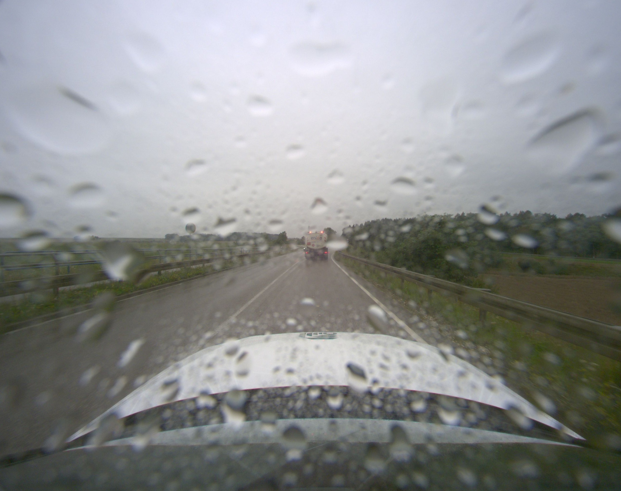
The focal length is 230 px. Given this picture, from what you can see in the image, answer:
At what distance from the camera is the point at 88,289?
688cm

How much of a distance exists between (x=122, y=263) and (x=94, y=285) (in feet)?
19.0

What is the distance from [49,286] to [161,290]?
9.77 feet

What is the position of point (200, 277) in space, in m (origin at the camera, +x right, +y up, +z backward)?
(-5.77, -1.63, -11.72)

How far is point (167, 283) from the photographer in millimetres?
9225

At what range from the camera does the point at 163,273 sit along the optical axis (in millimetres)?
10527

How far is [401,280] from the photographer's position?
8.32 metres

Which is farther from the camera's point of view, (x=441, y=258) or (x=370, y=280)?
(x=441, y=258)

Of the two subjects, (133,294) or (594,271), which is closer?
(133,294)

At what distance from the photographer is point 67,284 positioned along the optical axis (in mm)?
5994

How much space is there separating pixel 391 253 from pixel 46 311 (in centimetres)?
1537

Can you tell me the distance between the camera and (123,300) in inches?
274

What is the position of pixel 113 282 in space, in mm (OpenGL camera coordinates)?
(-7056, -1311, -8128)

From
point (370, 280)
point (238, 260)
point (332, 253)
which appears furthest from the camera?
point (332, 253)

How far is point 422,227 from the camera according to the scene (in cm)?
1570

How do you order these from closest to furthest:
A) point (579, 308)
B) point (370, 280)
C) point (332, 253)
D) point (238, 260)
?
point (370, 280) < point (238, 260) < point (332, 253) < point (579, 308)

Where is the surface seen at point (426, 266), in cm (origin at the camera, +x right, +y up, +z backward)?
(702, -141, -1461)

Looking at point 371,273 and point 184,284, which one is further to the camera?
point 371,273

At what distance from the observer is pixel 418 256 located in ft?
49.6

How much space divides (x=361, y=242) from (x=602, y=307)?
129 ft

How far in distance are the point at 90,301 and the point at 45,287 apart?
97 centimetres

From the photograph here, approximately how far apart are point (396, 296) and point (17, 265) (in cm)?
932

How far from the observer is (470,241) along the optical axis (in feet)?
48.4
